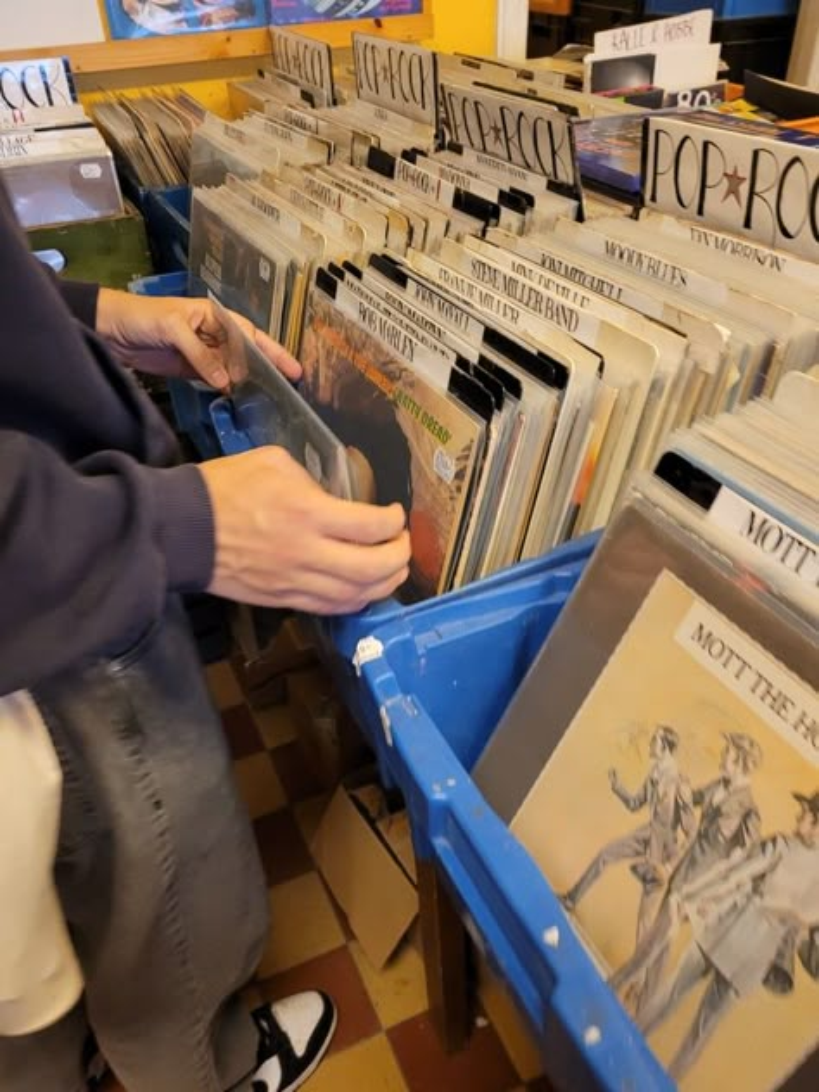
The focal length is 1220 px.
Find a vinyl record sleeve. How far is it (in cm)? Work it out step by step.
Pixel: (394, 434)
Opposite edges: (315, 292), (443, 586)
Size in the image = sqrt((443 - 315)^2 + (586 - 292)^2) = 321 px
Actual size: about 30.8 cm
Depth = focal length * actual size / size in the image = 1220 * 30.8 / 321 = 117.1 cm
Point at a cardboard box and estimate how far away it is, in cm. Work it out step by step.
Pixel: (367, 871)
Opposite edges: (342, 787), (389, 956)
Size in the image = sqrt((389 - 342)^2 + (956 - 787)^2) = 175 px
Actual size: about 23.2 cm
Depth = focal length * actual size / size in the image = 1220 * 23.2 / 175 = 161.7 cm
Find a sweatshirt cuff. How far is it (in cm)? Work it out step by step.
Pixel: (185, 526)
Opposite edges: (177, 467), (194, 590)
Size in the image = sqrt((194 - 177)^2 + (590 - 467)^2) = 124 px
Actual size: about 9.3 cm
Depth = focal length * actual size / size in the image = 1220 * 9.3 / 124 = 91.5 cm
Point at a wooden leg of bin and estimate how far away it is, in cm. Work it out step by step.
Pixel: (443, 959)
Opposite edges: (429, 861), (455, 1051)
Size in the image = sqrt((455 - 429)^2 + (1051 - 861)^2) = 192 px
Actual size: about 20.9 cm
Depth = focal length * actual size / size in the image = 1220 * 20.9 / 192 = 132.8 cm
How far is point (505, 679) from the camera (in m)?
1.118
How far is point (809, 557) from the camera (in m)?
0.863
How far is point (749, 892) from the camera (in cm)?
89.9
